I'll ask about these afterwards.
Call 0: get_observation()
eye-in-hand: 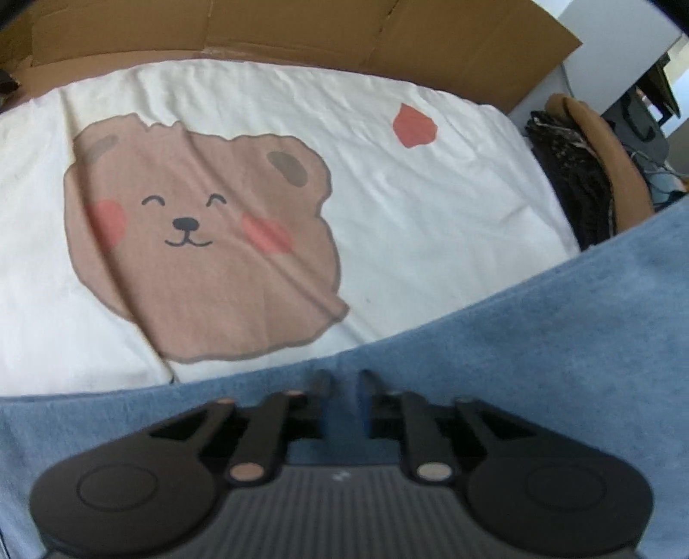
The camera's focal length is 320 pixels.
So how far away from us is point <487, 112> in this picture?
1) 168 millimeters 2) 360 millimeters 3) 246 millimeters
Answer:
2
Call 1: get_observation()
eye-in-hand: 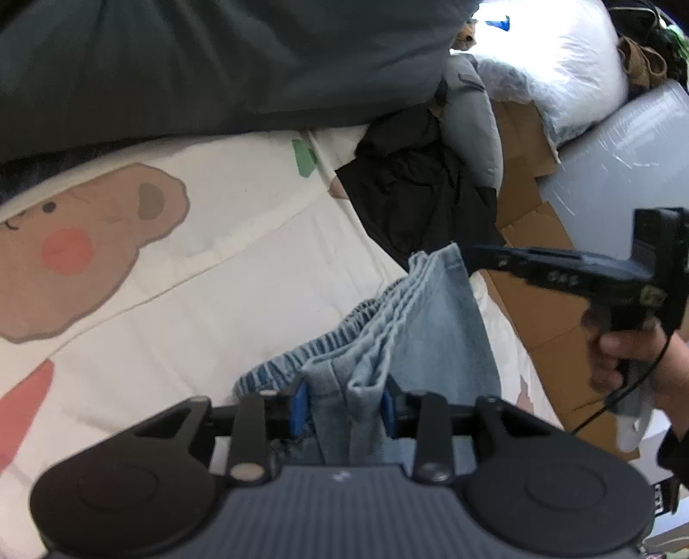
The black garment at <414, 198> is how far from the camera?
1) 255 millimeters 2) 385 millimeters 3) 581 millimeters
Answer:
2
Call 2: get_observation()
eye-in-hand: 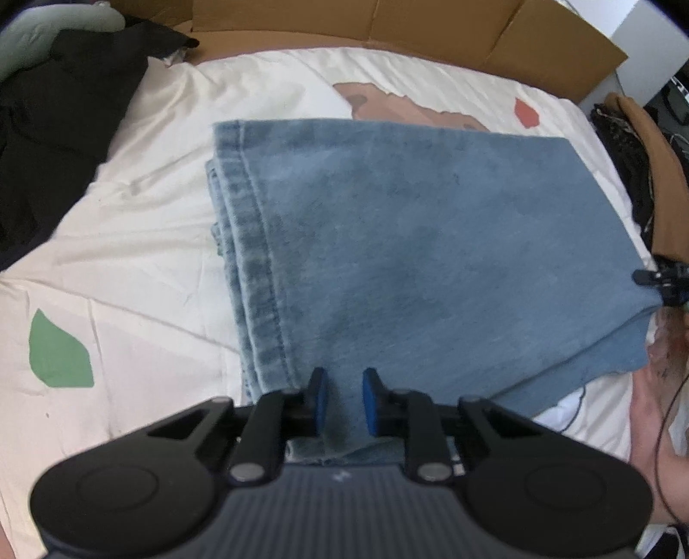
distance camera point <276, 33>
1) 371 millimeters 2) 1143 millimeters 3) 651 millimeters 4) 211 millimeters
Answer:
1
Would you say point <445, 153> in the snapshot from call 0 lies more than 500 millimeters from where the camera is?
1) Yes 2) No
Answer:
2
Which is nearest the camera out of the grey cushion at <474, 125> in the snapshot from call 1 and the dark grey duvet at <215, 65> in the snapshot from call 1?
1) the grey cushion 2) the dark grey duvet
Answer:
2
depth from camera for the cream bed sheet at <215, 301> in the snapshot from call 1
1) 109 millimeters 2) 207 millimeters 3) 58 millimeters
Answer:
2
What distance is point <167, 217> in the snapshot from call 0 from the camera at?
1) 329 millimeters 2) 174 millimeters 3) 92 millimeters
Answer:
2
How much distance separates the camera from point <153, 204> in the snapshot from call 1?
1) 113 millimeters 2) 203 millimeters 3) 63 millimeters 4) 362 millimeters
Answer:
2
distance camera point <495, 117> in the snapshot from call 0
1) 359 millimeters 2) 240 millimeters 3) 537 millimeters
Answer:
1
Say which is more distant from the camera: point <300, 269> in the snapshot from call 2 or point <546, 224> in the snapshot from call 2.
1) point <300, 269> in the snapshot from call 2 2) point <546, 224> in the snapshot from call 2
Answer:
2
